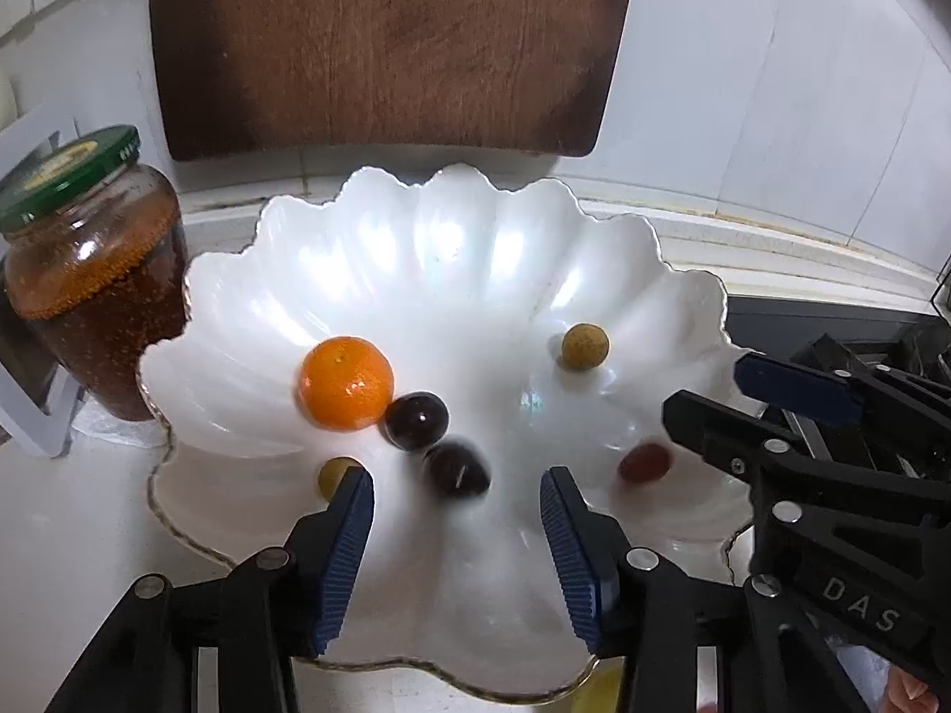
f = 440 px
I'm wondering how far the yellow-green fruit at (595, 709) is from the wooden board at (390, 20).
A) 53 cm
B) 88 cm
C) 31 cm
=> C
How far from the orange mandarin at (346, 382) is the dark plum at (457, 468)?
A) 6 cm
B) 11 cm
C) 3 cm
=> A
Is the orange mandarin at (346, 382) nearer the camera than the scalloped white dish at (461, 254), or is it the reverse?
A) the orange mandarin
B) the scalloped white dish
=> A
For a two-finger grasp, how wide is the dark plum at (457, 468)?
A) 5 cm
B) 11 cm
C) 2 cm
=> C
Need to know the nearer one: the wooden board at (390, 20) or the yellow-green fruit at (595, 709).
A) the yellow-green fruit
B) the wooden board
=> A
